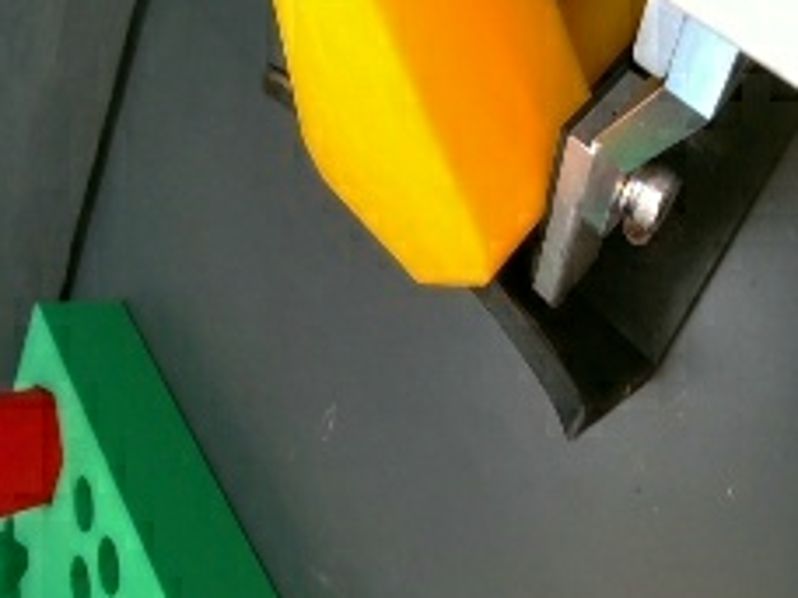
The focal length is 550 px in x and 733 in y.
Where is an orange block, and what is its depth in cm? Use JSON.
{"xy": [435, 71], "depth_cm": 10.6}
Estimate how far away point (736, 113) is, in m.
0.157
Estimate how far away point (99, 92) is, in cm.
34.7
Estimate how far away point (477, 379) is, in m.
0.211
